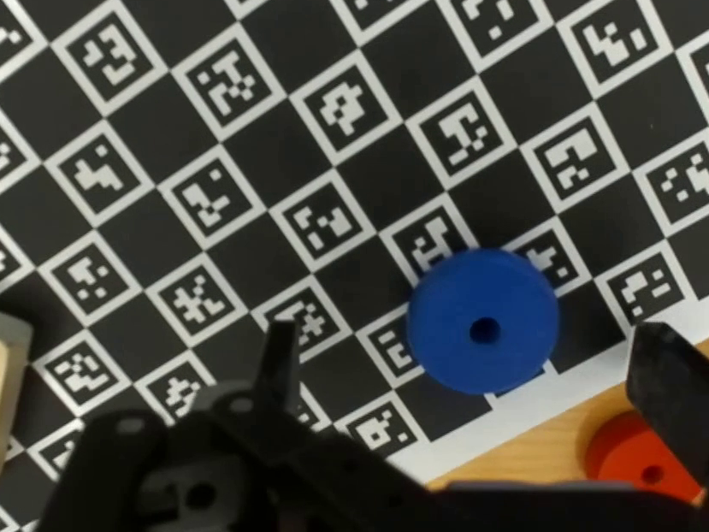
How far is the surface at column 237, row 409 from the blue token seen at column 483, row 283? 2.7 inches.
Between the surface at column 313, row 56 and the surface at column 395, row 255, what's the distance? 2.1 inches.
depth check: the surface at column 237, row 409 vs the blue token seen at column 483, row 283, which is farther The blue token seen at column 483, row 283.
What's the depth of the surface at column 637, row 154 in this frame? 6.0 inches.
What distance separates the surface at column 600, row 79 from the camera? 5.7 inches.
